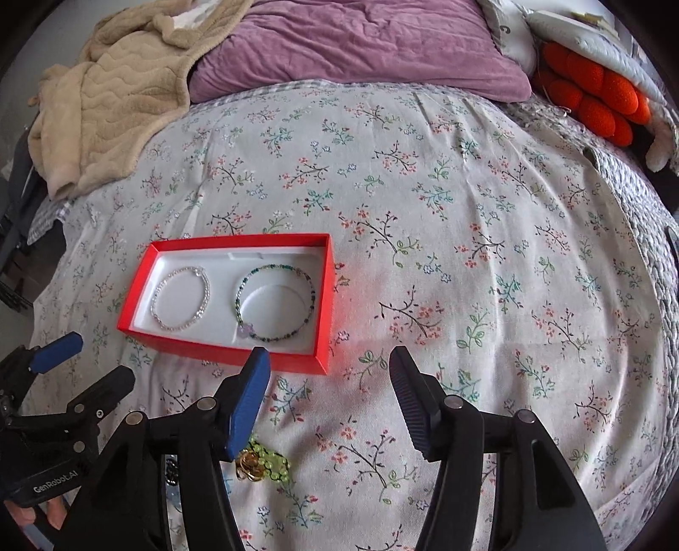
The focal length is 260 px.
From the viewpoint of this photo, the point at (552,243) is 8.5 in away.
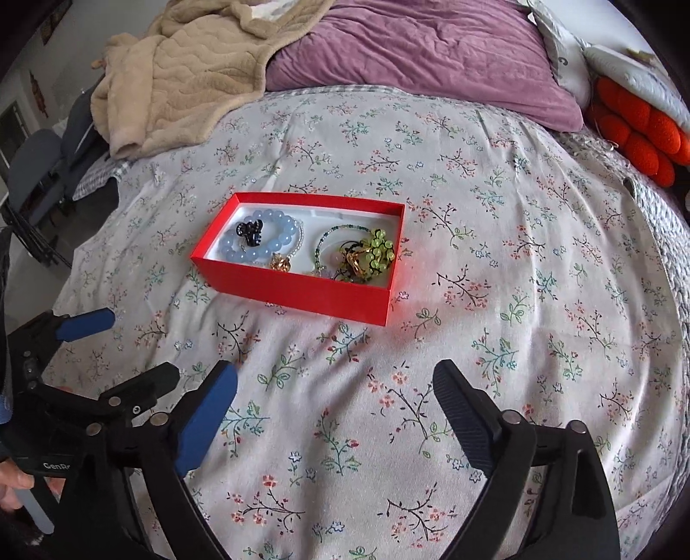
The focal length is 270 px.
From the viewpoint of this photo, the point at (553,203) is 10.3 in away.
